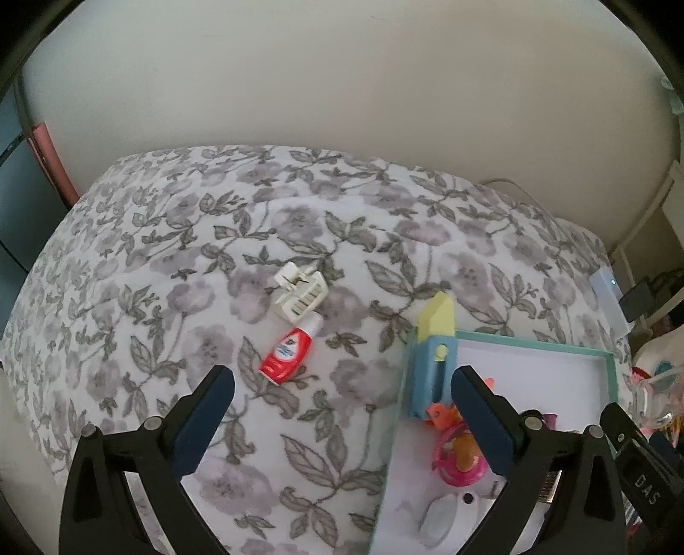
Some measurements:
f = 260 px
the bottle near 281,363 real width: 25 mm.
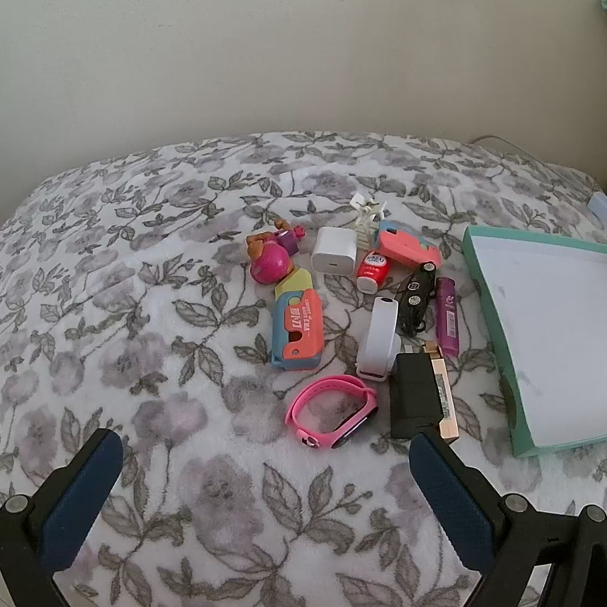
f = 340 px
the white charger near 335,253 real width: 40 mm.
